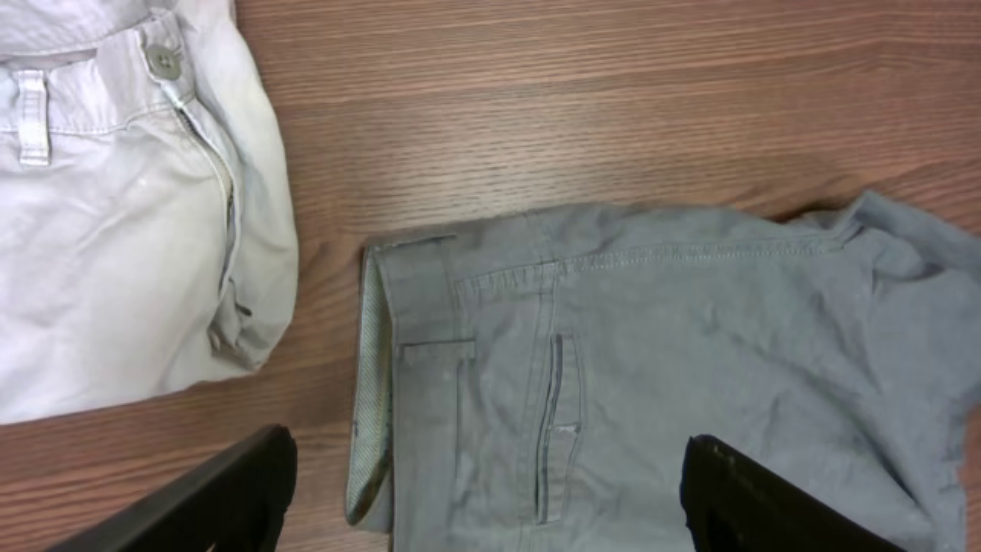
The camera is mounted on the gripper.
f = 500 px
1. Measure how far the waistband at x=108, y=89 is from the gripper's fingertips. A rough figure will do.
The gap between the jaw tips and the waistband at x=108, y=89 is about 12 in.
2. please estimate depth for the back pocket at x=563, y=408
A rough figure will do.
In this image, the depth of the back pocket at x=563, y=408 is roughly 14 in.
3. How far must the arm move sideways so the gripper is aligned with the back pocket at x=563, y=408? A rough figure will do.
Taken left-right from the claw, the back pocket at x=563, y=408 is located 2 in right.
